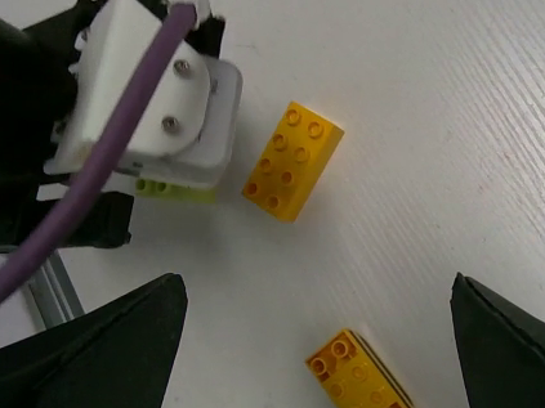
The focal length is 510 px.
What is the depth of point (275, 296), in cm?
31.2
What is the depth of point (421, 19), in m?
0.29
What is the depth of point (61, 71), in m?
0.19
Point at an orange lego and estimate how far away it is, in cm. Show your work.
Position in the image: (303, 143)
Edges: (265, 210), (318, 116)
Apparent span = sqrt((318 - 265)**2 + (210 - 116)**2) = 108 px
Physical span ~ 6.2 cm
Distance from the camera = focal length * physical span / apparent span = 510 * 6.2 / 108 = 29.3 cm
